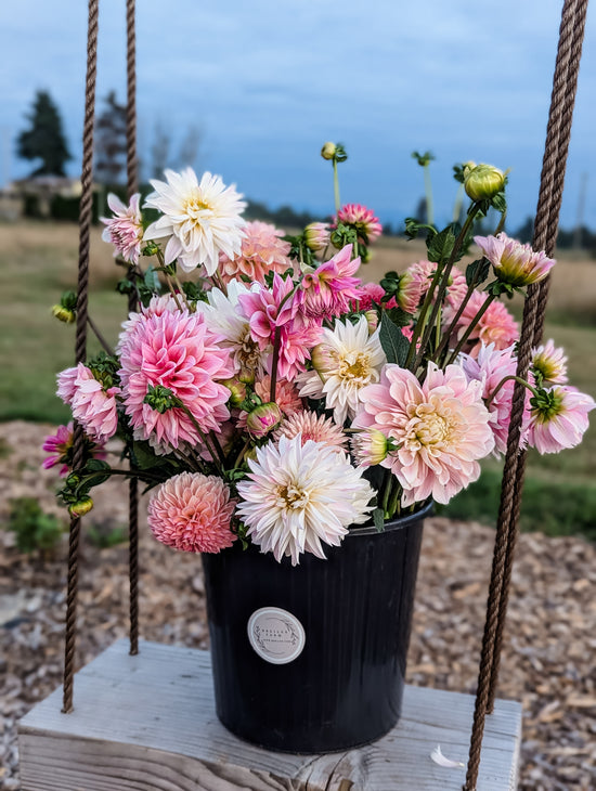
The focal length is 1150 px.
**Question:** Guess how far the white circular label is from the lens. (in cm) Roughly is fine. Say it as you would aloud.
**Answer:** One hundred eighteen centimetres.

**Question:** In this picture, how far from the camera is the black plastic bucket? (in cm) Roughly is fine. Say it as you would aloud.
**Answer:** One hundred eighteen centimetres.

**Question:** How far does the spot at pixel (258, 493) lie from the point of view of this shot? (in cm) Roughly is fine. Say it as you would aloud.
**Answer:** One hundred six centimetres.

**Question:** Is distance camera to the cream dahlia flower located at (301, 497) smaller than 69 centimetres?
**Answer:** Nope.

**Question:** how far the white circular label located at (275, 635) from the black plastic bucket located at (313, 639)
(in cm) Roughly is fine. Say it as you would aloud.
**Answer:** Four centimetres.

**Question:** how far the spot at pixel (264, 507) from the cream dahlia flower located at (301, 497)
(in cm) Roughly is fine. Say it as you would aloud.
**Answer:** Four centimetres.

**Question:** Depth of the spot at pixel (519, 255) from the viewer? (in cm) Roughly is fine. Say it as you would aloud.
**Answer:** One hundred seven centimetres.

**Question:** I need the actual distance from the spot at pixel (258, 493) to the spot at pixel (269, 524), not the on-screen one. (in cm) Roughly is fine. Say it as you would aloud.
**Answer:** Three centimetres.

